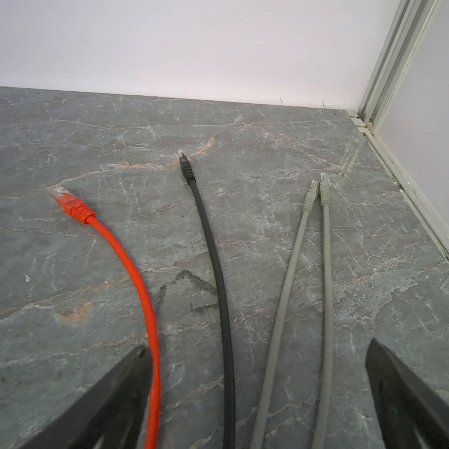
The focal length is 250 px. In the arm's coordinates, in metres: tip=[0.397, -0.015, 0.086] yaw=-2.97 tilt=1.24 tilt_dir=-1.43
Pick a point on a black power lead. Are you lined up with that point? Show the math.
Black power lead: at (229, 379)
Going straight down, the gripper lands at: (246, 401)
Offset right in the picture ≈ -0.010 m
Offset up in the picture ≈ 0.010 m
Picture right, in the arm's axes = (cos(yaw), sin(yaw)) = (cos(-2.97), sin(-2.97)) = (-0.985, -0.171)
Picture up, in the arm's axes = (-sin(yaw), cos(yaw)) = (0.171, -0.985)
Move = offset right · picture right + offset up · picture up = -0.010 · (-0.985, -0.171) + 0.010 · (0.171, -0.985) = (0.012, -0.008) m
Goal = tip + move = (0.397, -0.015) + (0.012, -0.008) = (0.409, -0.023) m
Distance to move = √(0.012² + (-0.008)²) = 0.014 m
Lined up (within 0.02 m)? 0.014 < 0.02, so yes
